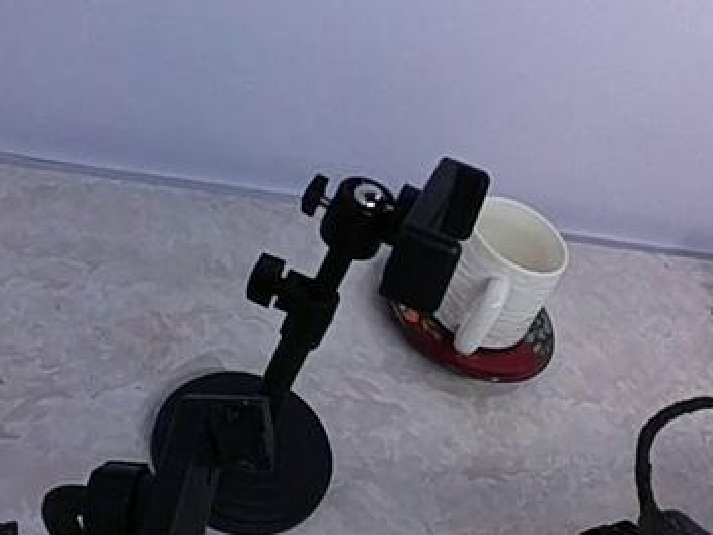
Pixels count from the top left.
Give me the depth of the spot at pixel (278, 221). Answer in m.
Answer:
0.611 metres
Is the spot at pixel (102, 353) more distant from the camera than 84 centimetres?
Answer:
no
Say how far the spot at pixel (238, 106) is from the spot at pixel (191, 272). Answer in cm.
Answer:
14.9 centimetres
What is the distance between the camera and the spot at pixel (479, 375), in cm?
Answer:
53.7 centimetres
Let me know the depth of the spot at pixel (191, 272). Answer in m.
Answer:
0.527 metres
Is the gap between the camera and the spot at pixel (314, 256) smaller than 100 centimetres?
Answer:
yes
